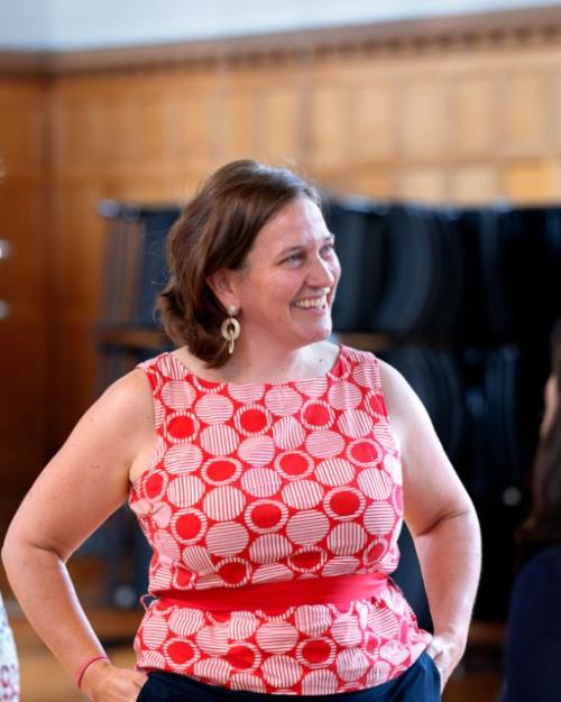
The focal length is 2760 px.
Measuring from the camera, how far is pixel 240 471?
13.7 feet

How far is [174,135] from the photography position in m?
20.6

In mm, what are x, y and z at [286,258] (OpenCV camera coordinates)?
(10, -145, 4328)

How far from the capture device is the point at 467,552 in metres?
4.73

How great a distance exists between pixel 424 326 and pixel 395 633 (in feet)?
23.6

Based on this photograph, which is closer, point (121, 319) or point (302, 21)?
point (121, 319)

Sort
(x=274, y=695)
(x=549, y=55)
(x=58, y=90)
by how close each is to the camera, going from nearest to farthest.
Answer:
1. (x=274, y=695)
2. (x=549, y=55)
3. (x=58, y=90)

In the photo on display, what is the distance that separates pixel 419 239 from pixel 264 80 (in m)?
8.21

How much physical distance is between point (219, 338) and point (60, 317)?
1737 cm

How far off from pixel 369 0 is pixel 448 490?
13.9 meters

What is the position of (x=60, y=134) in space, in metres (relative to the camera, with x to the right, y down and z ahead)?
(-1.73, -1.70, 21.59)

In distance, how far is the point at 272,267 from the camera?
14.2 feet

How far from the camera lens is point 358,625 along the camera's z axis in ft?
13.7

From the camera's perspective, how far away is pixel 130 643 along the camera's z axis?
12.6 m

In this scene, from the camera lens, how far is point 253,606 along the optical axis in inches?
162

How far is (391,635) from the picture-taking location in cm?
425

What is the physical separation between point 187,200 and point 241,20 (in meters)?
14.9

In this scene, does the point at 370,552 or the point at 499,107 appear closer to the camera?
the point at 370,552

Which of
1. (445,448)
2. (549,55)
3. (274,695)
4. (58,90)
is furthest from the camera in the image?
(58,90)

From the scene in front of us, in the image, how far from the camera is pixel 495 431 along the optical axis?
38.4ft

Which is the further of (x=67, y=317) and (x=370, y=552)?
(x=67, y=317)

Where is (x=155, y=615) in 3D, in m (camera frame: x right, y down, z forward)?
(-0.19, 0.40, 4.23)

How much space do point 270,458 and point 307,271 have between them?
322 mm
